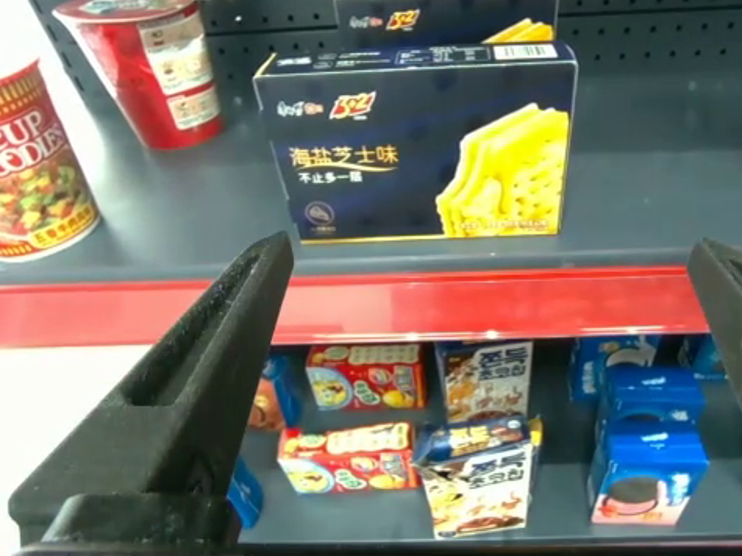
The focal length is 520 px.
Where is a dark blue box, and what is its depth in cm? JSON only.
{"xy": [417, 142], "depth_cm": 27.0}
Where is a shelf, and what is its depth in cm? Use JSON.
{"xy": [700, 205], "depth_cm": 33.0}
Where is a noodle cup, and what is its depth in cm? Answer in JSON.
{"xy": [14, 150], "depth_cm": 29.8}
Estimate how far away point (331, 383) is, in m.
0.670
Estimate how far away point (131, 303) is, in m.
0.326
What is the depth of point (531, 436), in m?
0.493
